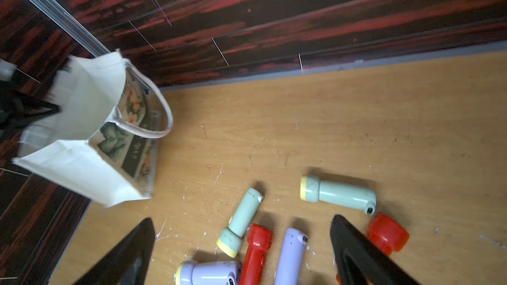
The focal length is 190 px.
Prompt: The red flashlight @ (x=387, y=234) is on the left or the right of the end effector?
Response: right

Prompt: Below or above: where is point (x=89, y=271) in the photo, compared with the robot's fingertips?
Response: below

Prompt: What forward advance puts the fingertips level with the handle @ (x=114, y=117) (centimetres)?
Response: 26.1

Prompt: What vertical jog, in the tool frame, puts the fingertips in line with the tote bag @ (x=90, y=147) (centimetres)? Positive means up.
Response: -10.4

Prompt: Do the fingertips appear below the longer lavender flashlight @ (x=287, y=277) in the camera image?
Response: no

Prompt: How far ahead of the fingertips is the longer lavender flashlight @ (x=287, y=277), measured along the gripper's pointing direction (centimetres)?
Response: 10.5

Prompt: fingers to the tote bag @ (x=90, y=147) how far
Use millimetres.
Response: 356

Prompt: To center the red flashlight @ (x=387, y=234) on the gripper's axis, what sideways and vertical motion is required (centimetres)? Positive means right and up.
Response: 21.4, -17.5

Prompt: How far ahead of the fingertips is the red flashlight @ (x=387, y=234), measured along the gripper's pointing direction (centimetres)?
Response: 11.7

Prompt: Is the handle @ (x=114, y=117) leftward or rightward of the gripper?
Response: left

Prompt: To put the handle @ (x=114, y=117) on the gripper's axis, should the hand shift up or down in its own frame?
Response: down

